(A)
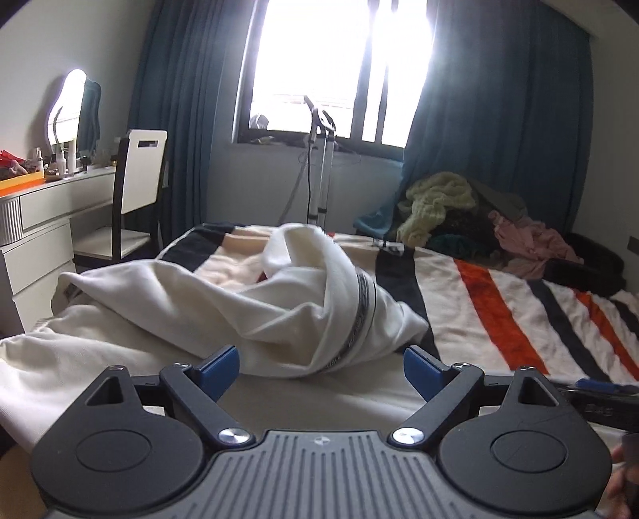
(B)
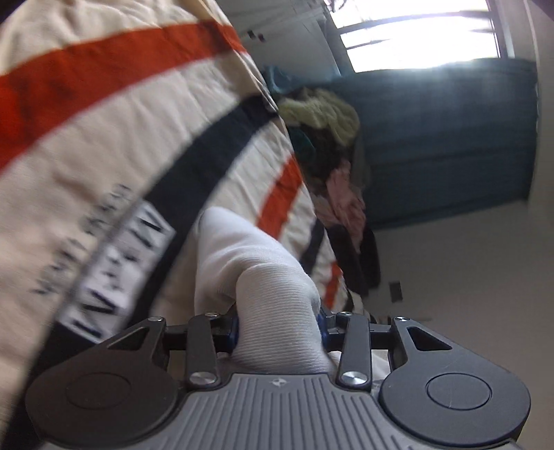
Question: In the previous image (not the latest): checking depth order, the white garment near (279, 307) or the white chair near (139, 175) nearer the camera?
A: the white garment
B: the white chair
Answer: A

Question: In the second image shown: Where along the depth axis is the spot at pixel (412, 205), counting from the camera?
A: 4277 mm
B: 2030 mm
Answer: B

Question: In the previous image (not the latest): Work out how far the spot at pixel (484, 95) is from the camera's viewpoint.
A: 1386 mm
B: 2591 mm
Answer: A

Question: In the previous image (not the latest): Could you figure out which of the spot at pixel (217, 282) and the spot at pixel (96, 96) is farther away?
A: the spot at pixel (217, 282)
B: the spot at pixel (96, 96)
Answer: B

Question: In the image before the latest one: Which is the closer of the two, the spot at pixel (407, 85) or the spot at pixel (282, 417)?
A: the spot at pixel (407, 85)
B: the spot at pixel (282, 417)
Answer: B

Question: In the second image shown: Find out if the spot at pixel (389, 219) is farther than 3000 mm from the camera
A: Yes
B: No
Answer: B

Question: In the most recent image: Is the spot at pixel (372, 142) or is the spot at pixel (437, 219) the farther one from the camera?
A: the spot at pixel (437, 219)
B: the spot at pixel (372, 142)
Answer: A

